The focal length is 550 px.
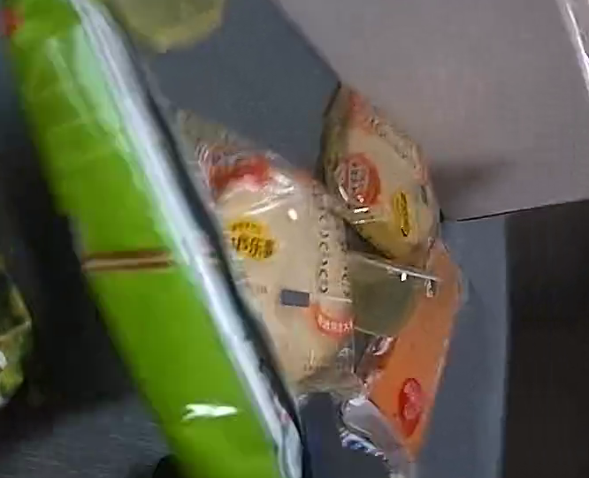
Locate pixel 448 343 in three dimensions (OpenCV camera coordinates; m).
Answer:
(0.092, 0.061, 0.311)

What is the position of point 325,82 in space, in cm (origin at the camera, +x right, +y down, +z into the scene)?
(1.6, -7.7, 25.9)

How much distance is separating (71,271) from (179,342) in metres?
0.078

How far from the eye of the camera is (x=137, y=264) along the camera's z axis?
6.9 centimetres

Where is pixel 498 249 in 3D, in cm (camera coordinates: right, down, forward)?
(18.9, 0.8, 47.9)

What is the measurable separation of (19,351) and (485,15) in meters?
0.222

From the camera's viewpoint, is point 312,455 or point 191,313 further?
point 312,455

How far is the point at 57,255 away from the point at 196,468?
8.2cm

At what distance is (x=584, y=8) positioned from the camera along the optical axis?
783 mm

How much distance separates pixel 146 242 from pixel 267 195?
0.112 m

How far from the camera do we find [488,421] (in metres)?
0.392

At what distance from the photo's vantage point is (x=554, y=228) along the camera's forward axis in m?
0.855

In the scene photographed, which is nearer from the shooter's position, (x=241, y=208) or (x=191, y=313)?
(x=191, y=313)

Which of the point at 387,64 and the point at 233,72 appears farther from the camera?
the point at 387,64

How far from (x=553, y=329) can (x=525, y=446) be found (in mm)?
281

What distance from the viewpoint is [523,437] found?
1131mm

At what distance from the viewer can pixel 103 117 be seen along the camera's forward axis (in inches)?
2.69

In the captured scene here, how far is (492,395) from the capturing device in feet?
1.334

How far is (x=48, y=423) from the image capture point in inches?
4.77

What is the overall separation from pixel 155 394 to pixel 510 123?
10.12 inches

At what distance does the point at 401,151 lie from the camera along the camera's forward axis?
270 millimetres

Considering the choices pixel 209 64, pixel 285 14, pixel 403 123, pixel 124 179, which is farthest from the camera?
pixel 403 123

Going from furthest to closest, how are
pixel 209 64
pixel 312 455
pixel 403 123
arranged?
pixel 403 123 → pixel 209 64 → pixel 312 455
